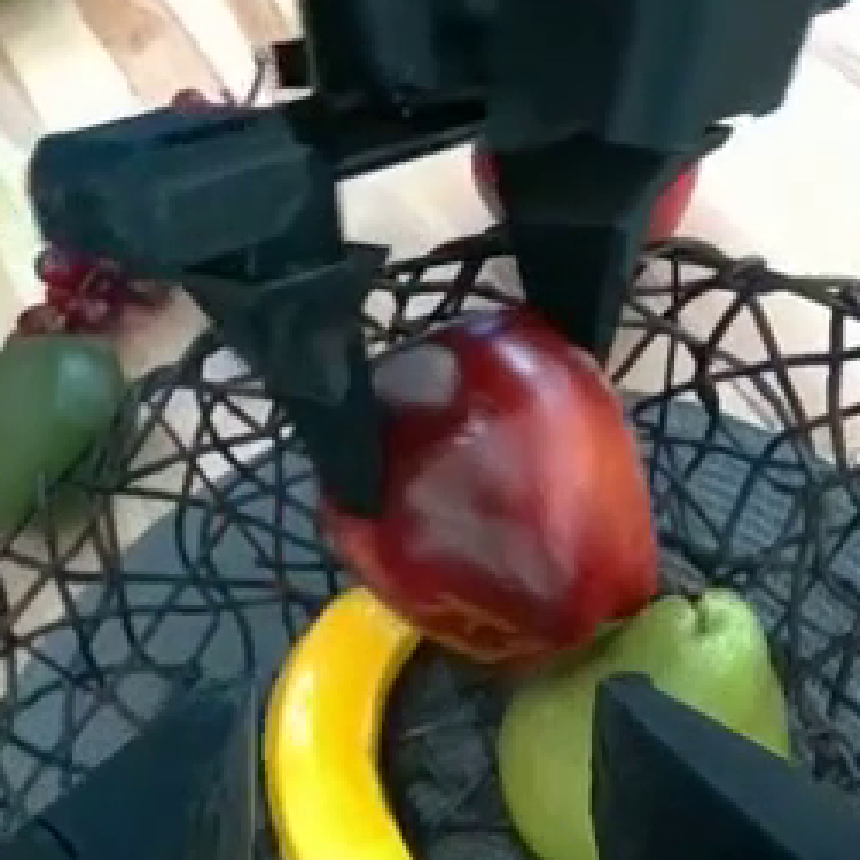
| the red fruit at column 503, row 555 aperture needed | 2.9 in |
